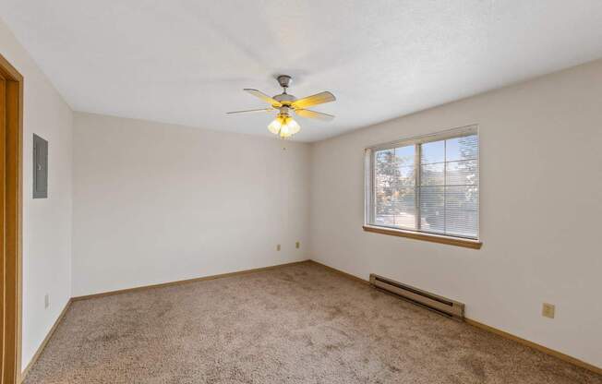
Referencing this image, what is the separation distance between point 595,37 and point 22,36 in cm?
373

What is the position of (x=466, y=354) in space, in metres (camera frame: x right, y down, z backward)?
(1.39, 1.36, -2.28)

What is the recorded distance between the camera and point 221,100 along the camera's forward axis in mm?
2967

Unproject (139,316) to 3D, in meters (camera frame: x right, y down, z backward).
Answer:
(-1.76, 1.35, -2.96)

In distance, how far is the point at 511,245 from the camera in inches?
99.6

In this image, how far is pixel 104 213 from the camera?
11.7ft

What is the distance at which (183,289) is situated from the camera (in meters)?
3.80

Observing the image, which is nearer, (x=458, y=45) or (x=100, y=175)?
(x=458, y=45)

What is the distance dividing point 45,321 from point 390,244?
375cm

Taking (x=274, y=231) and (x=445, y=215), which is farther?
(x=274, y=231)

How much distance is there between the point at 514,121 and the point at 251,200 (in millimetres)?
3650

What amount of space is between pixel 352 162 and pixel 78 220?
151 inches

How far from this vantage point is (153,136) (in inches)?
151

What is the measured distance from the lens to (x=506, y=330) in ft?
8.36

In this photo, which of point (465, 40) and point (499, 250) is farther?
point (499, 250)

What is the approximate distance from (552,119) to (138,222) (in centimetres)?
473

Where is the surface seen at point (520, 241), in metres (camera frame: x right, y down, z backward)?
(2.00, 0.45, -2.48)

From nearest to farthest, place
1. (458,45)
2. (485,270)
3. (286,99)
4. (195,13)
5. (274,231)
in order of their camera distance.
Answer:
(195,13)
(458,45)
(286,99)
(485,270)
(274,231)

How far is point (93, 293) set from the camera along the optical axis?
3.48 meters

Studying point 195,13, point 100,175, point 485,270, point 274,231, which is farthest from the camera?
point 274,231

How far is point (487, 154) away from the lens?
107 inches

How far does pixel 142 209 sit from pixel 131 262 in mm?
741

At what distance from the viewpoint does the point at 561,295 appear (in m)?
2.23
